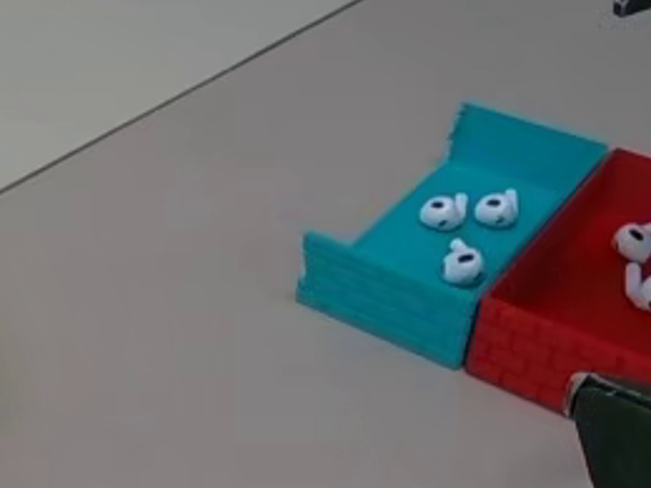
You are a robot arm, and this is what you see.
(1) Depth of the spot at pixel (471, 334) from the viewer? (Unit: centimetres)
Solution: 35.0 cm
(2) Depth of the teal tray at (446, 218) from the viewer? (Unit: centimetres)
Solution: 42.3 cm
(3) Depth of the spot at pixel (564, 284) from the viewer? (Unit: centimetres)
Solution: 40.6 cm
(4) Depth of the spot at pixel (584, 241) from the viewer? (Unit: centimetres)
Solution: 43.0 cm
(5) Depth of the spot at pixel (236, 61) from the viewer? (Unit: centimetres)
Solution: 55.0 cm
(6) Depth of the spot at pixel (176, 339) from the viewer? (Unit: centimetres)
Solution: 35.1 cm
